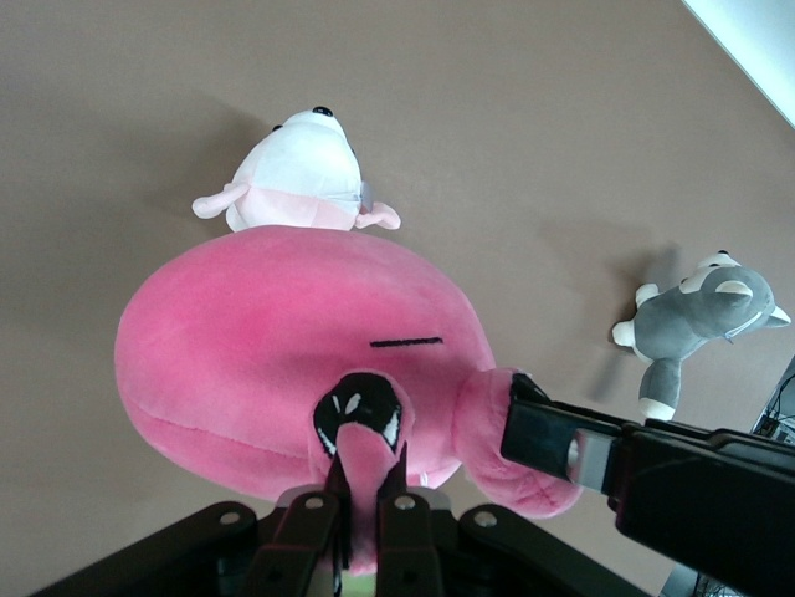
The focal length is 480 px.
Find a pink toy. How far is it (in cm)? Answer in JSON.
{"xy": [280, 348], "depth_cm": 19.2}
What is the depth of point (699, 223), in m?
0.78
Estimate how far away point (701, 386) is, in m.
0.91
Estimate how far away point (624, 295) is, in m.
0.76
